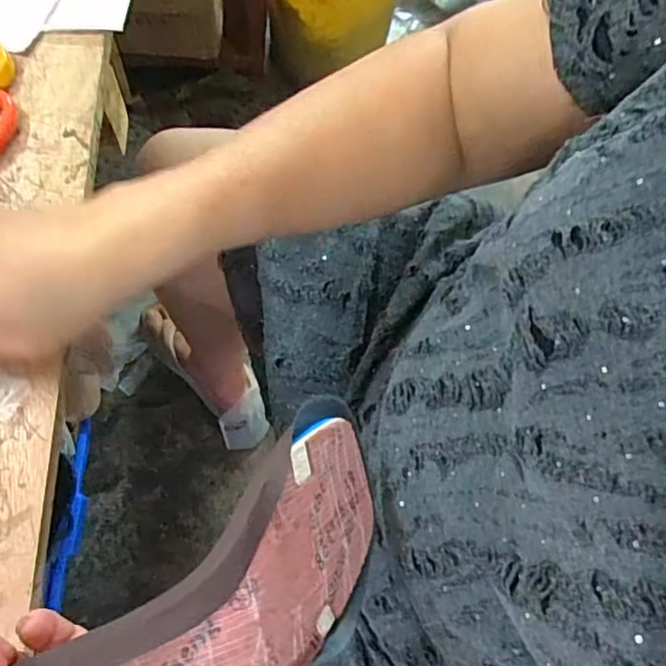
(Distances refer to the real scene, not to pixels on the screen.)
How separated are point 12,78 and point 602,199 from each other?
1.127 feet

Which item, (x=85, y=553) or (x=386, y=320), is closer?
(x=386, y=320)

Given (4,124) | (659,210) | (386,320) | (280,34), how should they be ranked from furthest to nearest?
(280,34) > (386,320) > (4,124) > (659,210)

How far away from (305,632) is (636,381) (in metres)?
0.155

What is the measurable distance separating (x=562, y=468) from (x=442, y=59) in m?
0.230

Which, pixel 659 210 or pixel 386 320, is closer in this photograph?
pixel 659 210

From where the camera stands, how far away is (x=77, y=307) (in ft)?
0.904

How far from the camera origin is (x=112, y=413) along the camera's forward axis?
3.197 feet

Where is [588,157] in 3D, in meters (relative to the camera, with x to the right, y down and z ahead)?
(0.088, -0.060, 0.225)

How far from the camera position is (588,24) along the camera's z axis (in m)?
0.268

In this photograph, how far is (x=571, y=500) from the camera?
211mm

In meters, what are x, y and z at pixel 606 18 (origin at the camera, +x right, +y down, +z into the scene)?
(0.107, -0.123, 0.261)

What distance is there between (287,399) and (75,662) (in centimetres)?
30.5

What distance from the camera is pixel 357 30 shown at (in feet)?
3.801

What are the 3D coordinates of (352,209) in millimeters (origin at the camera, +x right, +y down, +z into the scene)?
(10, -72, 362)

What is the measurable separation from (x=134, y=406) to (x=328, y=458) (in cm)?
79.0

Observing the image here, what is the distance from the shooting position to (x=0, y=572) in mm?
266

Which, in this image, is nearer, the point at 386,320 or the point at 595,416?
the point at 595,416

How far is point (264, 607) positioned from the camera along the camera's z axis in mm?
213

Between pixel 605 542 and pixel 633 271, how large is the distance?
3.46 inches

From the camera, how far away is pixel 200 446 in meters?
0.985

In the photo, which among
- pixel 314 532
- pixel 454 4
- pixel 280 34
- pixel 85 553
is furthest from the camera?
pixel 454 4

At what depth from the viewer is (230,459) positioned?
98.8 cm
